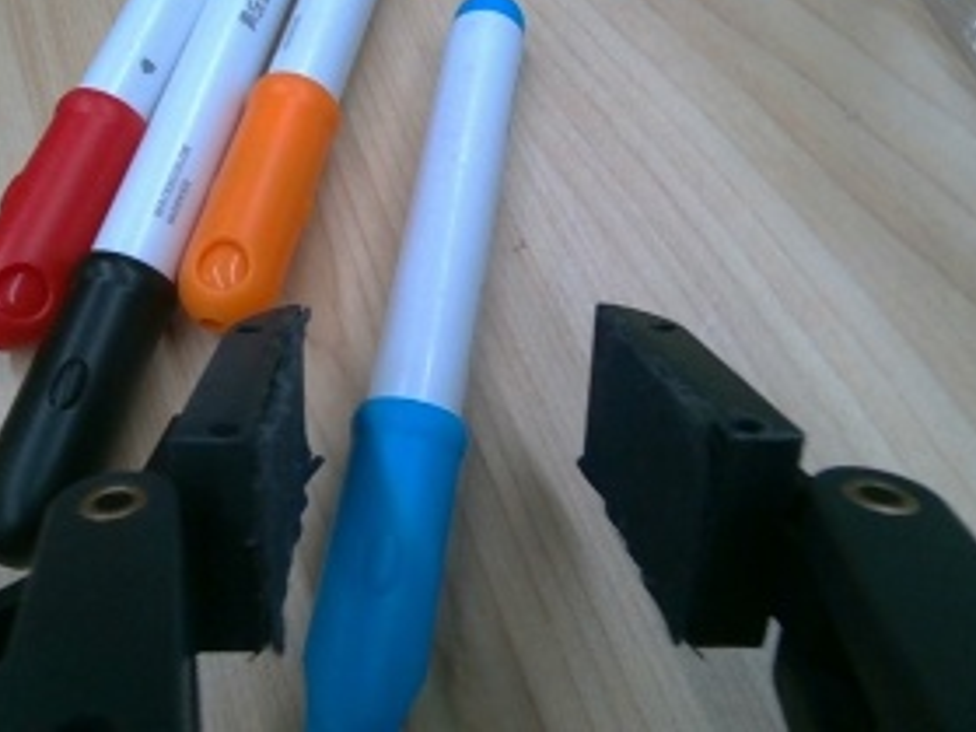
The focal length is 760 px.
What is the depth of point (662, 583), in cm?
7.6
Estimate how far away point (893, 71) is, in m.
0.15
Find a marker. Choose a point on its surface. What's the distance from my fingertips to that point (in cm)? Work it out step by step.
Where the fingertips would meet: at (443, 356), depth ≈ 11.2 cm
Marker: at (246, 232), depth ≈ 12.2 cm
Ahead = object depth - fingertip depth = 12.2 - 11.2 = 1.0 cm
Right of the fingertips ≈ -3.1 cm
Down from the fingertips ≈ -1.9 cm
Distance = sqrt(ahead^2 + right^2 + down^2) = sqrt(1.0^2 + (-3.1)^2 + (-1.9)^2) = 3.8 cm
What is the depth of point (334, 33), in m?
0.14
